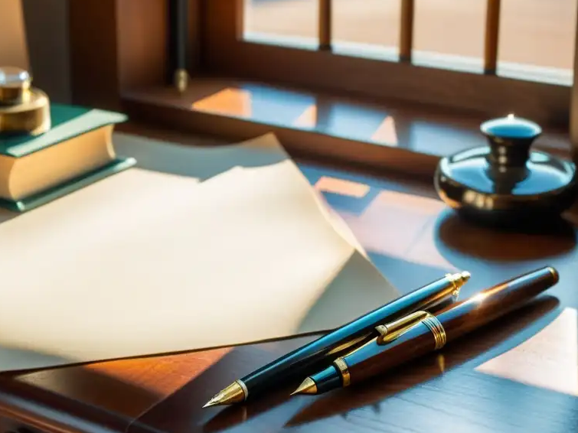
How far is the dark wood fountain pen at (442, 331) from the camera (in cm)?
71.2
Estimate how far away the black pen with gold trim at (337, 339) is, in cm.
69.7
